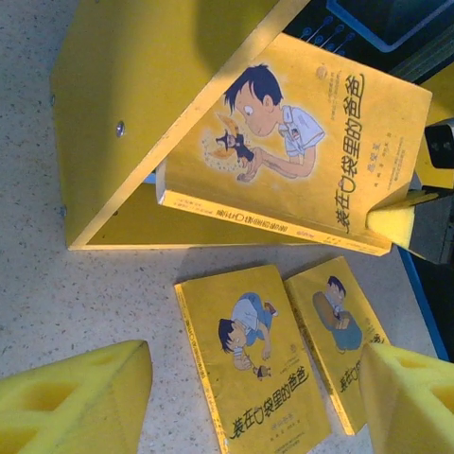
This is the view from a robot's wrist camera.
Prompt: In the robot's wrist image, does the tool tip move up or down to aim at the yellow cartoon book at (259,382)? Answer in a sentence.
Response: In the camera picture, the vertical way to aim at the yellow cartoon book at (259,382) is down.

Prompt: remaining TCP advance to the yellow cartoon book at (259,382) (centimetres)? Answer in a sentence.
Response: The forward offset of the yellow cartoon book at (259,382) from the gripper's fingertips along the gripper's pointing direction is 20.7 cm.

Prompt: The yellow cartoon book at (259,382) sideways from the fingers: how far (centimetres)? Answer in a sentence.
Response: Measured sideways from the fingers, the position of the yellow cartoon book at (259,382) is 0.6 cm right.

